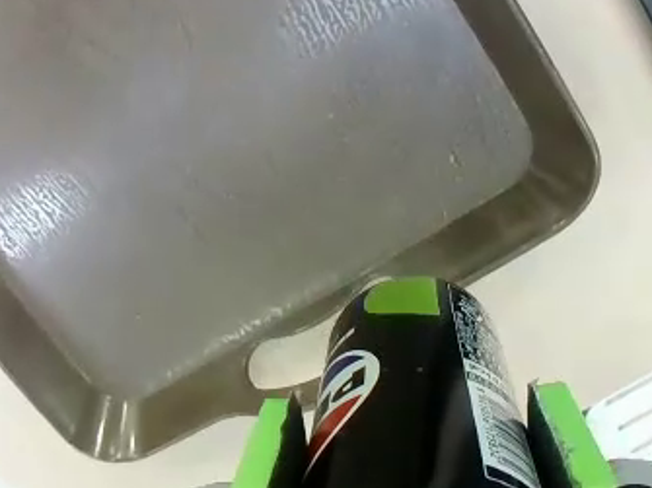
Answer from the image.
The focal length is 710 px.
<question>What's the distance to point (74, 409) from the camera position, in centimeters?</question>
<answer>about 34.3 cm</answer>
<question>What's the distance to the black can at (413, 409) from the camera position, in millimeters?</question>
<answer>about 133 mm</answer>
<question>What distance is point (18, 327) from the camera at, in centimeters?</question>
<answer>about 33.3 cm</answer>
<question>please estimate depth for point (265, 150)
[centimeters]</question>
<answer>about 29.4 cm</answer>
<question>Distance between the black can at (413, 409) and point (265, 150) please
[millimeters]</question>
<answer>about 181 mm</answer>
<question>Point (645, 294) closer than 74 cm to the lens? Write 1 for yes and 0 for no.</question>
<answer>1</answer>
